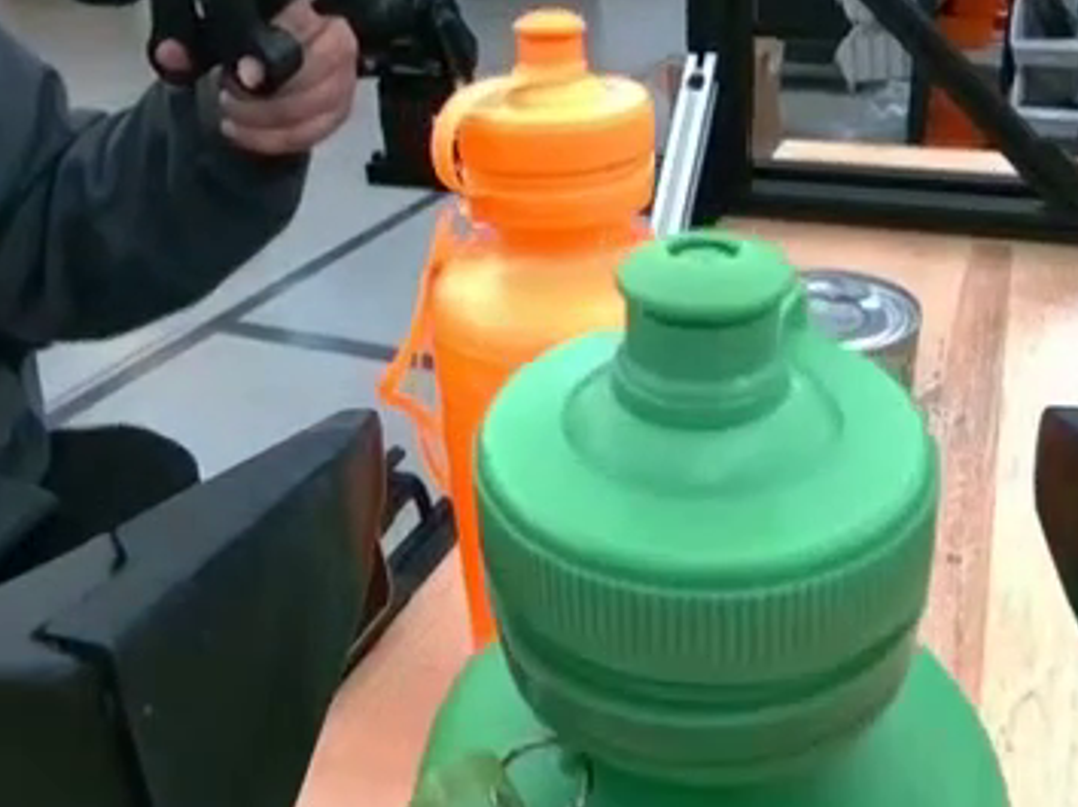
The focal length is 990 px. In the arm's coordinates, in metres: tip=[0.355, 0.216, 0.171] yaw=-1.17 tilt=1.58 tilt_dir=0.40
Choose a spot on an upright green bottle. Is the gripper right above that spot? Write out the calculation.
Upright green bottle: at (695, 488)
Spot straight below the gripper: (708, 452)
Error right in the image ≈ -0.002 m
Error up in the image ≈ -0.019 m
Image right, in the arm's axes = (cos(yaw), sin(yaw)) = (cos(-1.17), sin(-1.17)) = (0.390, -0.921)
Image up, in the arm's axes = (-sin(yaw), cos(yaw)) = (0.921, 0.390)
Move = error right * image right + error up * image up = -0.002 * (0.390, -0.921) + (-0.019) * (0.921, 0.390) = (-0.018, -0.006) m
Goal = tip + move = (0.355, 0.216) + (-0.018, -0.006) = (0.337, 0.210) m
Length of the move = sqrt((-0.018)^2 + (-0.006)^2) = 0.019 m
Lined up (within 0.02 m)? 0.019 < 0.02, so yes
